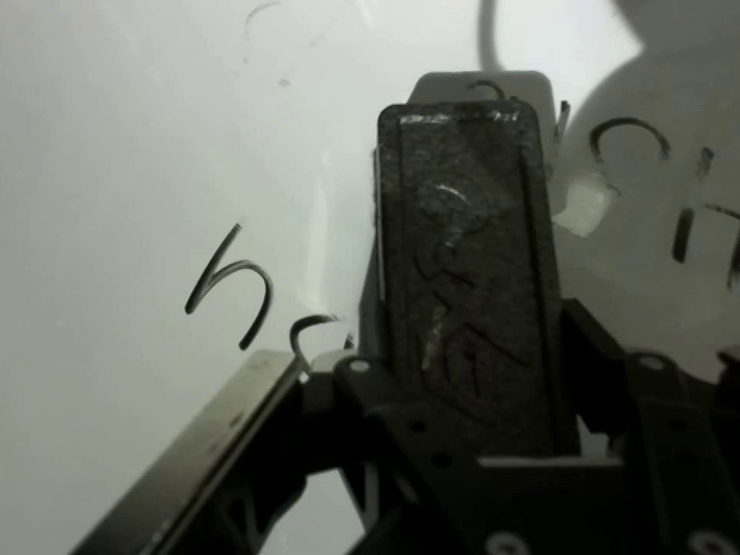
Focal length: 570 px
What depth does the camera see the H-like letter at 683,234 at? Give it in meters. 0.190 meters
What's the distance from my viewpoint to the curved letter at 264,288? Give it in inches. 8.1 inches
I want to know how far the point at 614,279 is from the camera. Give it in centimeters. 19.0 centimeters
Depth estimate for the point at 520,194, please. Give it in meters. 0.159 meters
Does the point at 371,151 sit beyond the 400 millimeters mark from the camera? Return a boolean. false
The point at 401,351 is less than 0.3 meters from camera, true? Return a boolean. true
